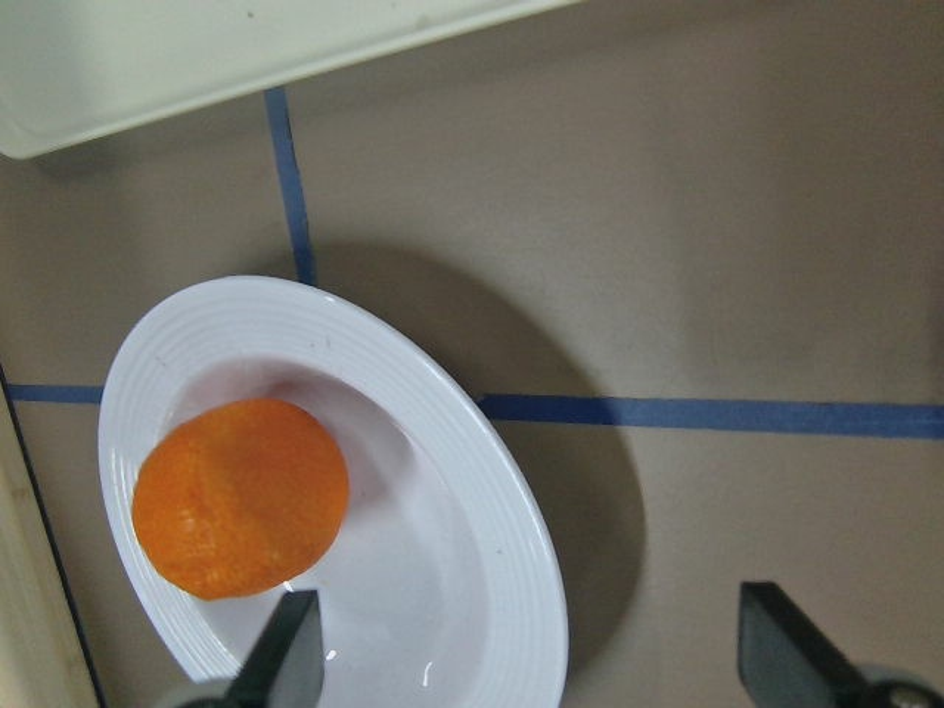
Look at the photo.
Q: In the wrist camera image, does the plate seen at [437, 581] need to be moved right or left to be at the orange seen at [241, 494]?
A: Left.
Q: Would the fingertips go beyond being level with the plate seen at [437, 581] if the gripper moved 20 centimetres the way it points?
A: Yes.
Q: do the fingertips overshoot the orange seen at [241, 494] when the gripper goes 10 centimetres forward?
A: Yes.
